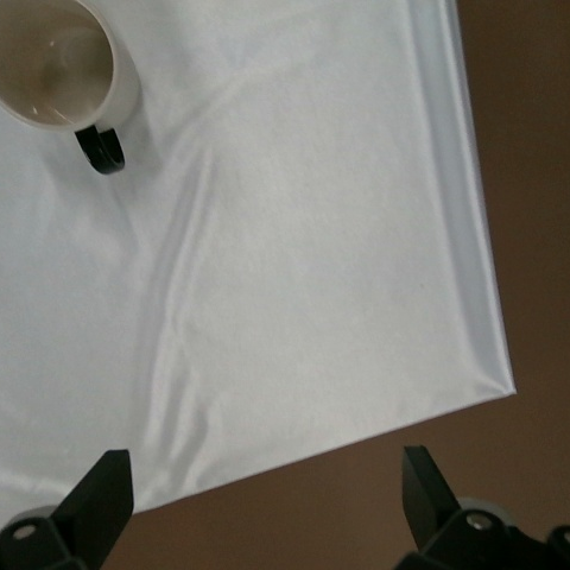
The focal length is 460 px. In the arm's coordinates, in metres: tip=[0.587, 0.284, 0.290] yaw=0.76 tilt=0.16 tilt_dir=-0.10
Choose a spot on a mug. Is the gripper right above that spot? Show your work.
Mug: at (52, 65)
Going straight down, the gripper lands at: (252, 277)
Gap right in the image ≈ -0.160 m
Gap up in the image ≈ 0.190 m
Image right, in the arm's axes = (cos(yaw), sin(yaw)) = (cos(0.76), sin(0.76)) = (0.725, 0.689)
Image up, in the arm's axes = (-sin(yaw), cos(yaw)) = (-0.689, 0.725)
Move = gap right * image right + gap up * image up = -0.160 * (0.725, 0.689) + 0.190 * (-0.689, 0.725) = (-0.247, 0.028) m
New position = tip + move = (0.587, 0.284) + (-0.247, 0.028) = (0.340, 0.312) m
Distance to move = sqrt((-0.247)^2 + 0.028^2) = 0.249 m
Lined up (within 0.02 m)? 0.249 >= 0.02, so no
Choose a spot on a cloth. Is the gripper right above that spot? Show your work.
Cloth: at (273, 273)
Going straight down, the gripper lands at: (252, 277)
Gap right in the image ≈ 0.020 m
Gap up in the image ≈ 0.003 m
Image right, in the arm's axes = (cos(yaw), sin(yaw)) = (cos(0.76), sin(0.76)) = (0.725, 0.689)
Image up, in the arm's axes = (-sin(yaw), cos(yaw)) = (-0.689, 0.725)
Move = gap right * image right + gap up * image up = 0.020 * (0.725, 0.689) + 0.003 * (-0.689, 0.725) = (0.012, 0.016) m
New position = tip + move = (0.587, 0.284) + (0.012, 0.016) = (0.599, 0.300) m
Distance to move = sqrt(0.012^2 + 0.016^2) = 0.02000 m
Lined up (within 0.02 m)? 0.02000 >= 0.02, so no
